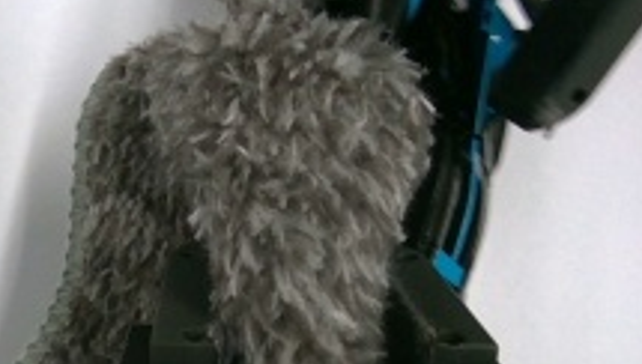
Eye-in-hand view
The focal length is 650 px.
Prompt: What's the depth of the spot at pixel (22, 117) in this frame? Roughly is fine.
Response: 6 inches

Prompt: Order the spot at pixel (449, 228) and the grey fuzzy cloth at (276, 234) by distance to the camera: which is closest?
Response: the grey fuzzy cloth at (276, 234)

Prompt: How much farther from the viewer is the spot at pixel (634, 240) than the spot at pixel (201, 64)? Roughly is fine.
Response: 5 inches

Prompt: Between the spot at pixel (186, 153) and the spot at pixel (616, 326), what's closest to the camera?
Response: the spot at pixel (186, 153)

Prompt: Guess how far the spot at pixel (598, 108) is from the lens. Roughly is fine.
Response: 9 inches

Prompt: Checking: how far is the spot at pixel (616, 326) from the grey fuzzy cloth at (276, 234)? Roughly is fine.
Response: 6 inches

